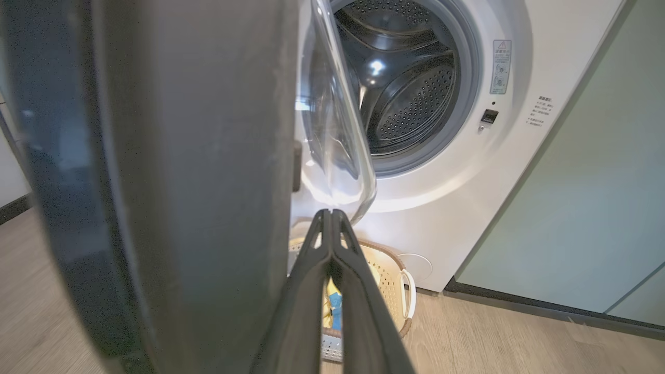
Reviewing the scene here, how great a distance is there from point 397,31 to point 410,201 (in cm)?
31.8

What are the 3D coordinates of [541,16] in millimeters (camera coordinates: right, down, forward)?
(287, -224, 331)

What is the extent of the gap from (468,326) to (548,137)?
1.559ft

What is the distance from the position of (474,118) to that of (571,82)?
0.14m

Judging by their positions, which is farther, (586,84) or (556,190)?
(556,190)

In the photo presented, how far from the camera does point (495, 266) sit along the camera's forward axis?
58.1cm

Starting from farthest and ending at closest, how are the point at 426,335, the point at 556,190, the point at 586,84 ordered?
1. the point at 426,335
2. the point at 556,190
3. the point at 586,84

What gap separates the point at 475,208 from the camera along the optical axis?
508 mm

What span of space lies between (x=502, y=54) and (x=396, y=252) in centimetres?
44.4

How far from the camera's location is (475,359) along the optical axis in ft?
1.80

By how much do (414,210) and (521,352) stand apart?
1.476ft

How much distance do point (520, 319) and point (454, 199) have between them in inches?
18.08

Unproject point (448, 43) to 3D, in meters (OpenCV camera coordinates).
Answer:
(0.182, -0.212, 0.388)

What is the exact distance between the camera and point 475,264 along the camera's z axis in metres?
0.59

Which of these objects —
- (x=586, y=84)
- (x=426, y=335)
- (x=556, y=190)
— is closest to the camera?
(x=586, y=84)

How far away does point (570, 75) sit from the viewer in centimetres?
35.9

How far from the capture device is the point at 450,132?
0.45m

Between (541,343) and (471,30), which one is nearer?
(471,30)

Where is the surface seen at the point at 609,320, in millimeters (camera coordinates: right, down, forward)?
(774, 389, 655)

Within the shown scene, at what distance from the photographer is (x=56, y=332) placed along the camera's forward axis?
477 millimetres

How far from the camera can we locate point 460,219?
52.8 centimetres

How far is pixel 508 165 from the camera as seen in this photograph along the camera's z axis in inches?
17.66

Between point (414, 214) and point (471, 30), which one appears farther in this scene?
point (414, 214)
